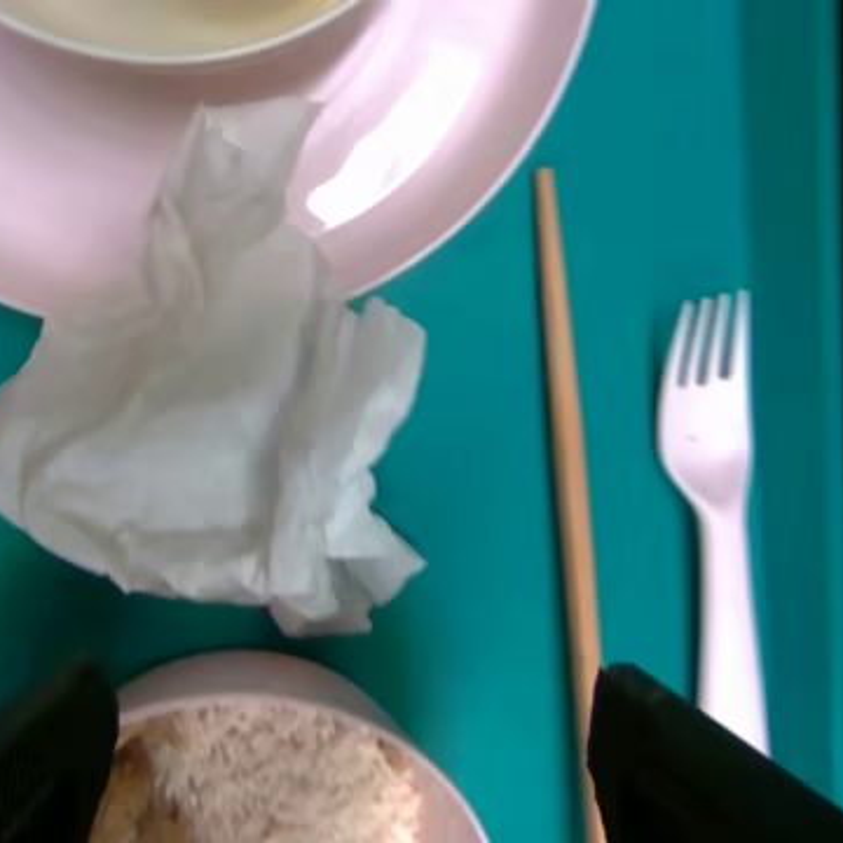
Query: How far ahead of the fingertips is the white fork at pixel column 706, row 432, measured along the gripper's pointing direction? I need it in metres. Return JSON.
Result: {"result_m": 0.108}
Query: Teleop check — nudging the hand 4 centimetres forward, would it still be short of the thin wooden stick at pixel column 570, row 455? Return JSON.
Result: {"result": true}
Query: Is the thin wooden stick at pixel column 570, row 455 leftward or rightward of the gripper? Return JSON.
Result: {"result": "right"}
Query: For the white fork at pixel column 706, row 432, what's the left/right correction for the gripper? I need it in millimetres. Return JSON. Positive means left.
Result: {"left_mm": -93}
